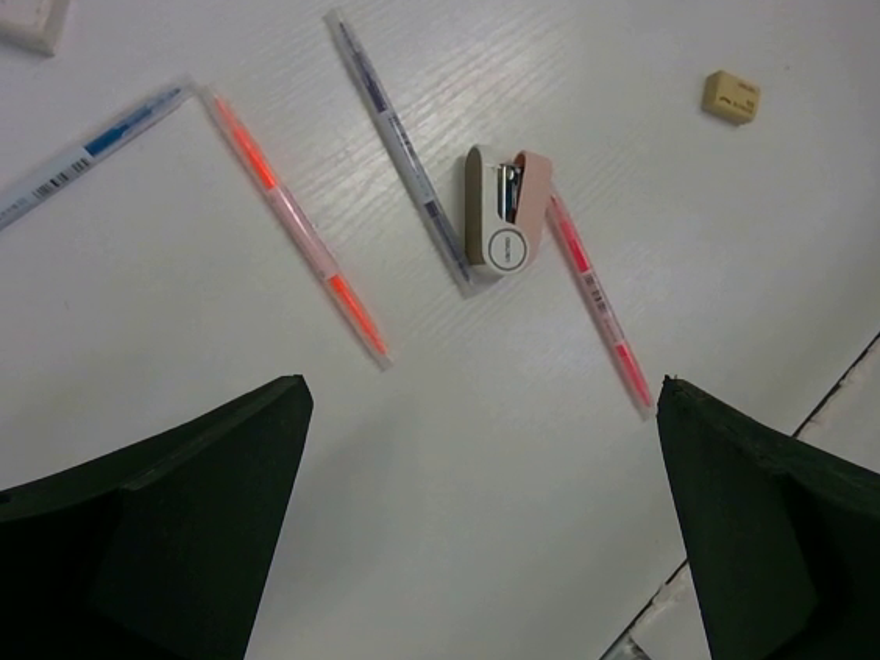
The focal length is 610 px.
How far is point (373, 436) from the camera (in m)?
0.309
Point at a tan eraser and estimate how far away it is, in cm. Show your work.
Position in the image: (732, 94)
Edge pixels: (704, 87), (757, 110)
Apparent span = √((757 − 704)² + (110 − 87)²) = 58 px
Physical span ≈ 3.6 cm
Depth = focal length × physical span ÷ apparent span = 610 × 3.6 ÷ 58 = 37.9 cm
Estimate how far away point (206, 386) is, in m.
0.279
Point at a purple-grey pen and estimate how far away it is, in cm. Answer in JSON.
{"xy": [398, 153], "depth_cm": 30.5}
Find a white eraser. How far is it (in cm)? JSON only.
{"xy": [31, 7], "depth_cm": 23.5}
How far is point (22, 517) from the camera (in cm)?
6.7
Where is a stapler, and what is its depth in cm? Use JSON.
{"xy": [507, 212], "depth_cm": 30.9}
